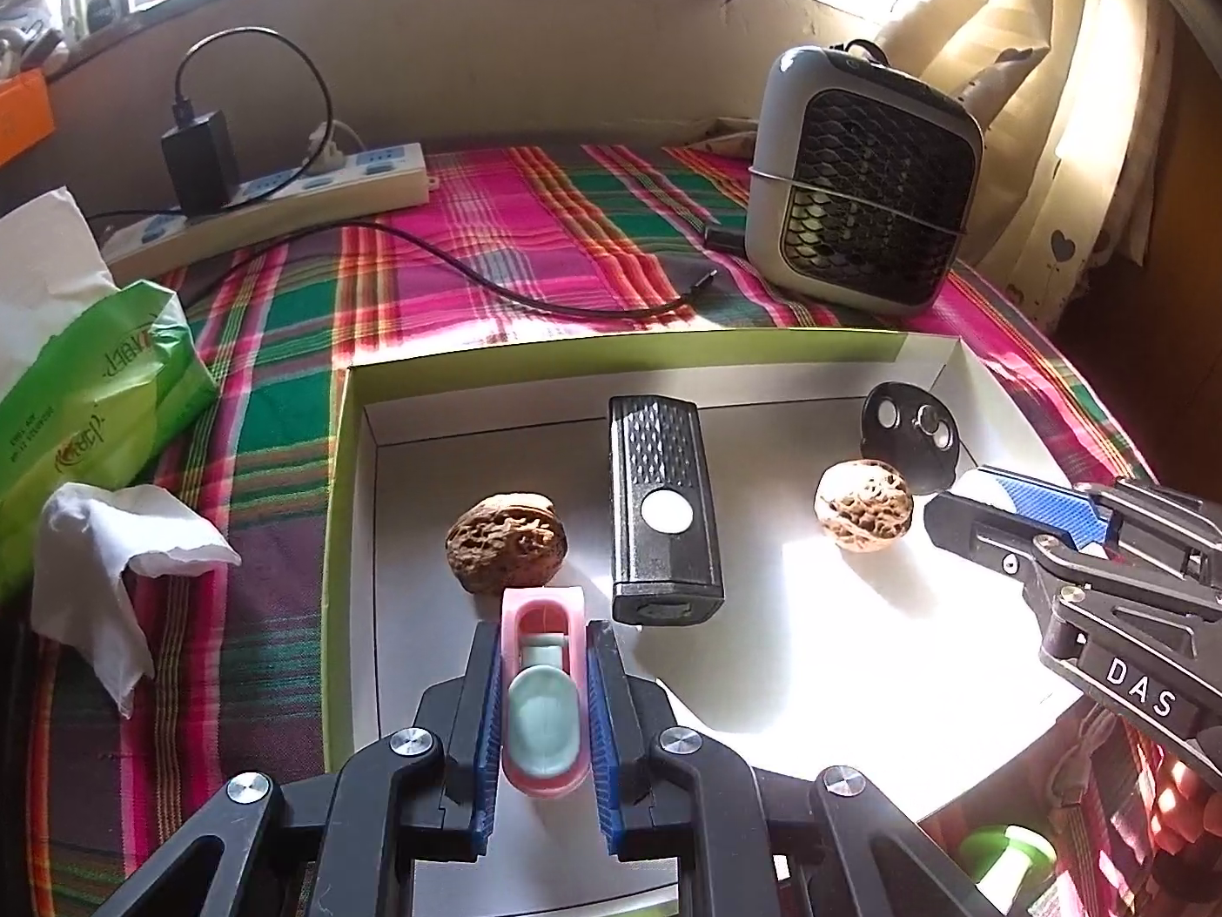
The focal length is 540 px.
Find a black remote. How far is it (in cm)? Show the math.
Pixel: (661, 511)
Edges: (612, 511), (714, 509)
Span in the image = sqrt((714 - 612)**2 + (511 - 509)**2) = 102 px
Actual span ~ 2.6 cm
Depth = focal length * actual span / span in the image = 540 * 2.6 / 102 = 13.8 cm
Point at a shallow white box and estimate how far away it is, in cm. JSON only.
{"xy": [717, 343], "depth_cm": 15.9}
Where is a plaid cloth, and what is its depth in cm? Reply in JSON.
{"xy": [541, 205], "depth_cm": 29.6}
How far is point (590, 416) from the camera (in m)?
0.175
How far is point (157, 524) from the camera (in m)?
0.124
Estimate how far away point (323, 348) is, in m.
0.204
